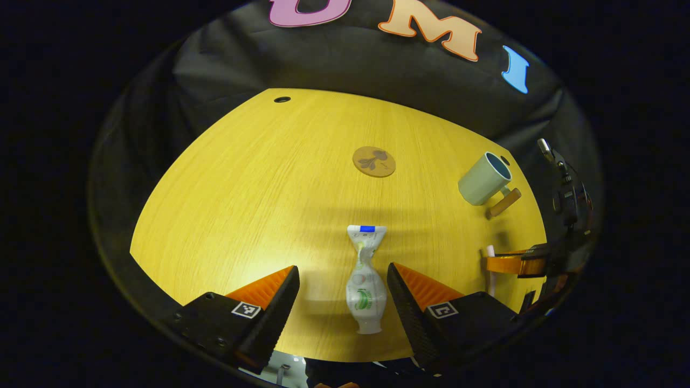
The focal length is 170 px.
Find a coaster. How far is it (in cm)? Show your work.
Position in the image: (374, 162)
Edge pixels: (352, 157), (395, 166)
Apparent size = √((395 - 352)² + (166 - 157)²) = 44 px
Physical size ≈ 8.1 cm
Depth = focal length · physical size / apparent size = 170 · 8.1 / 44 = 31.3 cm
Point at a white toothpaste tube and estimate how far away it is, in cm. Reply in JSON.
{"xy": [367, 237], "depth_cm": 19.7}
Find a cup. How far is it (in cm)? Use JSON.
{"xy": [485, 181], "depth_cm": 23.3}
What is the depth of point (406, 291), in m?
0.096
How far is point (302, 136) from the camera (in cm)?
32.4
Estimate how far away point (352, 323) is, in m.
0.156
